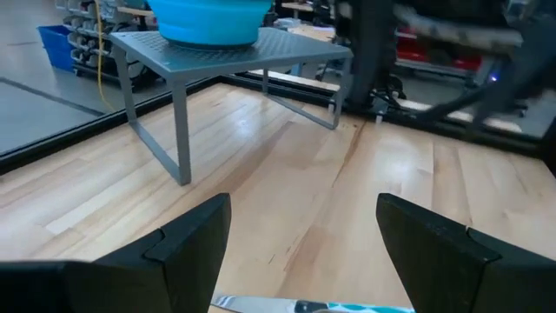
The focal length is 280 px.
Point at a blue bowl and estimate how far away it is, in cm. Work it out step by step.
Position in the image: (211, 24)
Edge pixels: (159, 24), (260, 24)
Size in pixels = 260 - 159 = 101 px
Actual size ~ 13.2 cm
Distance = focal length * actual size / size in pixels = 280 * 13.2 / 101 = 36.6 cm
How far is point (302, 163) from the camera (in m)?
0.452
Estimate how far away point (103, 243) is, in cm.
28.9
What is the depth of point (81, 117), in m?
2.299
